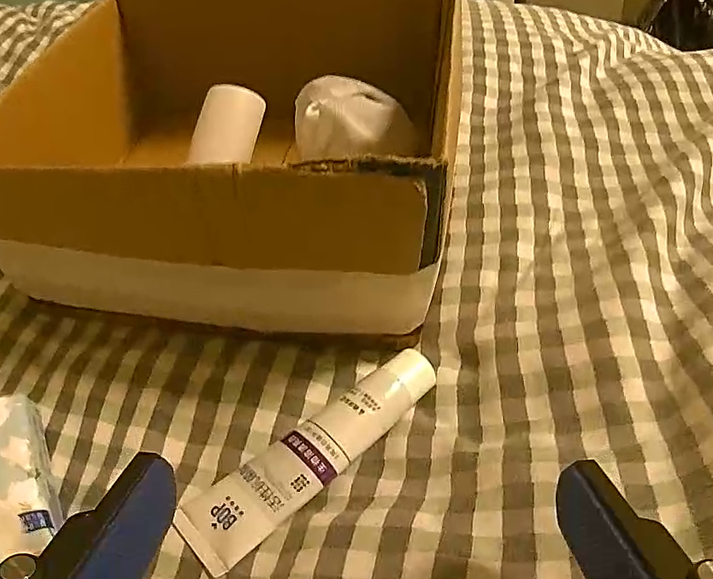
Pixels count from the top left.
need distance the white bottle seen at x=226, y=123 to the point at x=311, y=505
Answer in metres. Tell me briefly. Somewhere around 0.178 metres.
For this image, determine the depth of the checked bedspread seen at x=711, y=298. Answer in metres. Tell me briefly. Looks like 0.184 metres.
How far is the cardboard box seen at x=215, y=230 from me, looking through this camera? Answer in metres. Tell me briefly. The cardboard box seen at x=215, y=230 sits about 0.177 metres away.
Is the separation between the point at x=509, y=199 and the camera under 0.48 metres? yes
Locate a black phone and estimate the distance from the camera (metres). This image doesn't seem to have a black phone in it.
